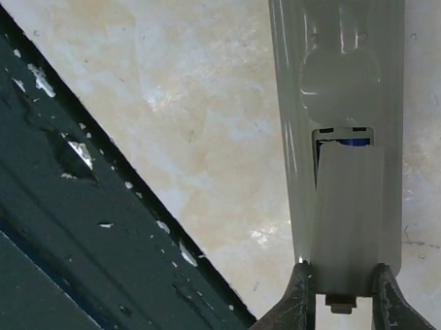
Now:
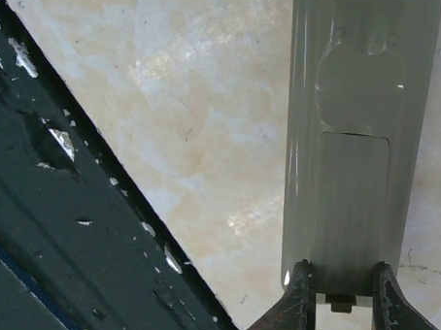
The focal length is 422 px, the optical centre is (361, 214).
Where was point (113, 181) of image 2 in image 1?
[128, 184]
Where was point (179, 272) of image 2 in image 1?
[194, 265]
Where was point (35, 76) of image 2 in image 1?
[53, 95]
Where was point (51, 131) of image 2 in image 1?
[71, 144]
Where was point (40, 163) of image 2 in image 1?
[63, 174]
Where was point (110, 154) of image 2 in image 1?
[123, 160]
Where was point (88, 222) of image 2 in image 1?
[109, 225]
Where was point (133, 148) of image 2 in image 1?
[143, 153]
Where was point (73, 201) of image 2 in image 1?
[94, 206]
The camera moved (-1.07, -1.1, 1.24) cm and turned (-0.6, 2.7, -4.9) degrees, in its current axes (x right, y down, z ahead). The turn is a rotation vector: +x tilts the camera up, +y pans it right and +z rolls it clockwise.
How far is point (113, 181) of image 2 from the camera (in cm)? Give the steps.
Match in image 1: (128, 184)
Lens distortion: small
With the camera's turn undone = (128, 184) rotated by (0.6, -2.7, 4.9) degrees = (105, 157)
Shift in y = 157 − 181 = -24 px
Pixels from centre = 157 − 214 = -57 px
Depth = (focal length × move down − pixels from centre × move ahead) ÷ shift = (422 × (-1.1) − (-57) × 1.24) ÷ (-24) = (-464.2 − (-70.68)) ÷ (-24) = -393.52 ÷ (-24) = 16.4 cm
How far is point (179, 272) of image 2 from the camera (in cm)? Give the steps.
Match in image 1: (194, 265)
Lens distortion: small
With the camera's turn undone = (194, 265) rotated by (0.6, -2.7, 4.9) degrees = (167, 246)
Shift in y = 246 − 272 = -26 px
Pixels from centre = 246 − 214 = 32 px
Depth = (focal length × move down − pixels from centre × move ahead) ÷ shift = (422 × (-1.1) − 32 × 1.24) ÷ (-26) = (-464.2 − 39.68) ÷ (-26) = -503.88 ÷ (-26) = 19.4 cm
